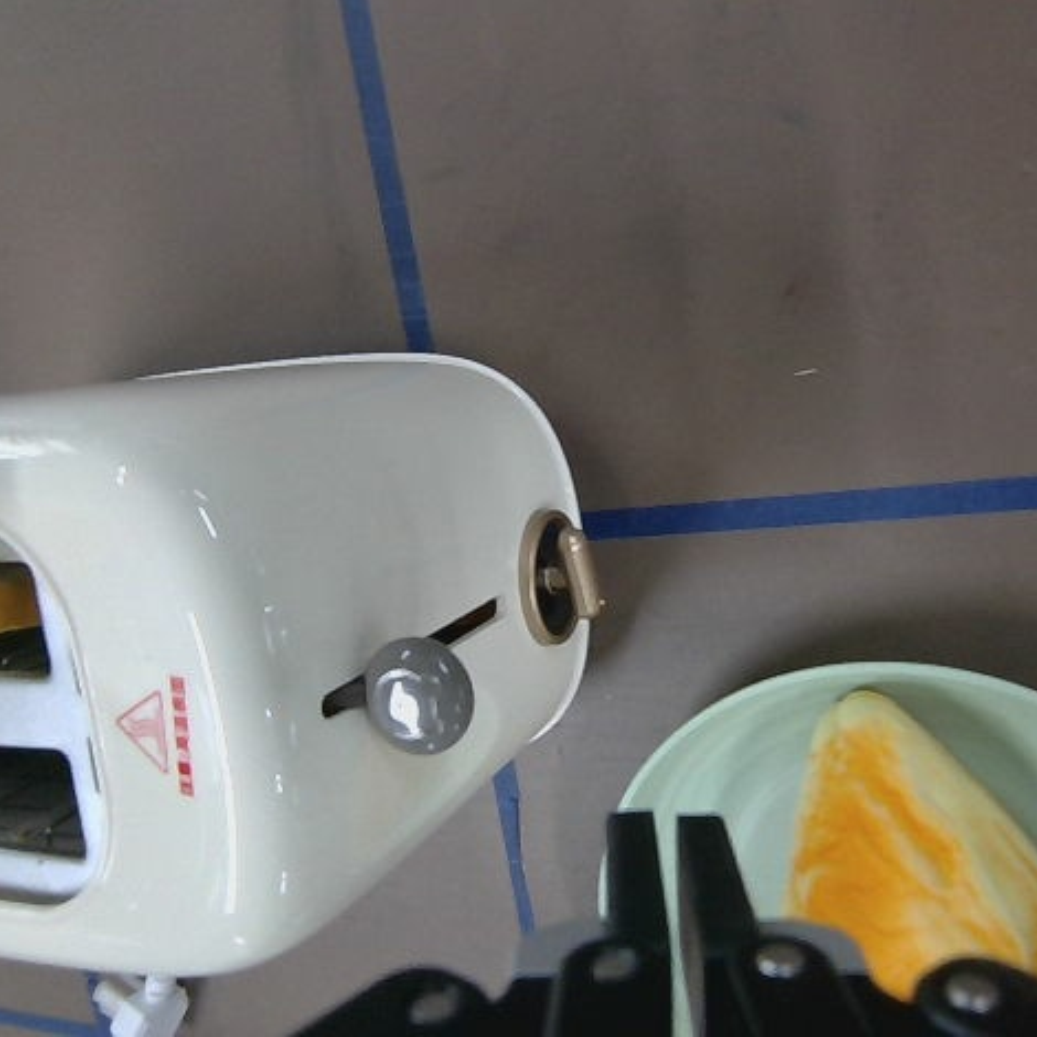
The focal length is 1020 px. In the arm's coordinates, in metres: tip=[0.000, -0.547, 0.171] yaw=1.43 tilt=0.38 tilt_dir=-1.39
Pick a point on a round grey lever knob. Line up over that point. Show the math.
Round grey lever knob: at (418, 682)
Where the gripper would land: (824, 580)
Error right in the picture: about -0.062 m
Error up in the picture: about 0.014 m (measured in the arm's xy plane; from this camera angle, the point appears below the landing spot)
Picture right, in the arm's axes = (cos(yaw), sin(yaw)) = (cos(1.43), sin(1.43)) = (0.140, 0.990)
Picture up, in the arm's axes = (-sin(yaw), cos(yaw)) = (-0.990, 0.140)
Move = error right * picture right + error up * picture up = -0.062 * (0.140, 0.990) + 0.014 * (-0.990, 0.140) = (-0.023, -0.059) m
Goal = tip + move = (0.000, -0.547) + (-0.023, -0.059) = (-0.023, -0.606) m
Length of the move = sqrt((-0.023)^2 + (-0.059)^2) = 0.063 m
Lined up already (within 0.02 m)? 0.063 >= 0.02, so no
